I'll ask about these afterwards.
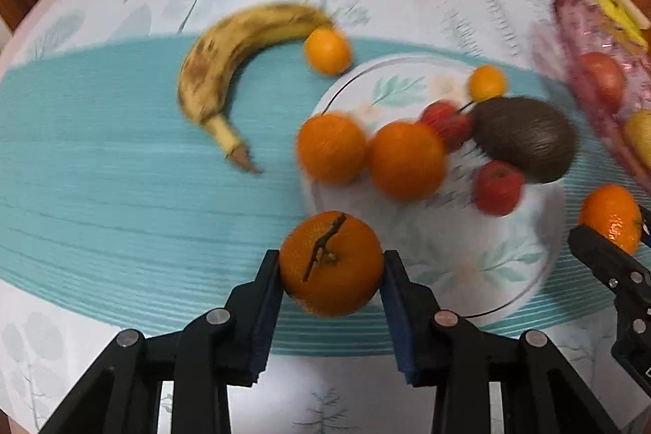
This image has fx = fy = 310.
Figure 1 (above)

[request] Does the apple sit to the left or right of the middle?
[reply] right
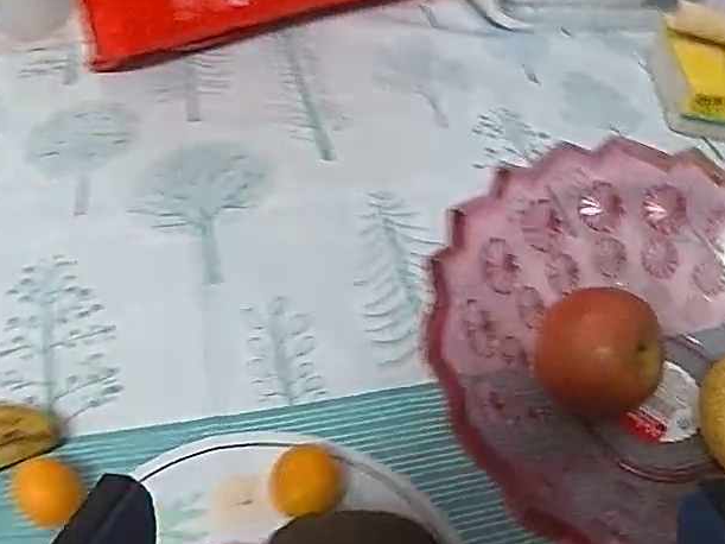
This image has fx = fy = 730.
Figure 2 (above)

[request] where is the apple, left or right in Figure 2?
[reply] right
